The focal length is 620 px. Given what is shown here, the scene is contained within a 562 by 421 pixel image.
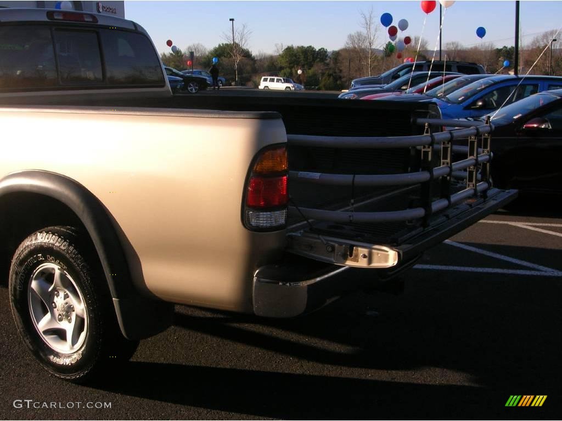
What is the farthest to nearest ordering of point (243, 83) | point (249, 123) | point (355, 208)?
point (243, 83) > point (355, 208) > point (249, 123)

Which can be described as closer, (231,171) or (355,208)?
(231,171)

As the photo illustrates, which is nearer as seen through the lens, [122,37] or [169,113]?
[169,113]

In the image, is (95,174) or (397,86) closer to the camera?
(95,174)

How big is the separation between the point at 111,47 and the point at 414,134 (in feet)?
8.74

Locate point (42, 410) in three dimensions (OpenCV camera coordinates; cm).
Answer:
(-125, 105, 328)

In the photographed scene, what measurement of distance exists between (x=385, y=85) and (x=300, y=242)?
19.2 metres

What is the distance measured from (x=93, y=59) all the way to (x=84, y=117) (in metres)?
2.11

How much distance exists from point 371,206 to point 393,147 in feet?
2.32

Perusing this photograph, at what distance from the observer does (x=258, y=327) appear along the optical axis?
14.4ft

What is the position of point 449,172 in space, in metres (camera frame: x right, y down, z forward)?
(0.98, -0.22, 3.64)

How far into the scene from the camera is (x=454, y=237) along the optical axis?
22.0 ft

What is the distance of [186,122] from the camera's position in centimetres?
294

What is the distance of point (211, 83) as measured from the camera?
5134 cm

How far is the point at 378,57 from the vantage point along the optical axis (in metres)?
54.4

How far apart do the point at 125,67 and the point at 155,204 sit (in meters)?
2.79

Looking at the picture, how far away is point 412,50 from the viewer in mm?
53094

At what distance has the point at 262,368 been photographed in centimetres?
376

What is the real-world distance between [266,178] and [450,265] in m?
3.36

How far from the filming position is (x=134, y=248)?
3.12 m

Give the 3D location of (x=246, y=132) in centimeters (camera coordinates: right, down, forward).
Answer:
(-16, -35, 281)

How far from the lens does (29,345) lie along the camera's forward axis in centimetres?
362

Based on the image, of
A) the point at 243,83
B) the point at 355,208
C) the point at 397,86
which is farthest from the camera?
the point at 243,83
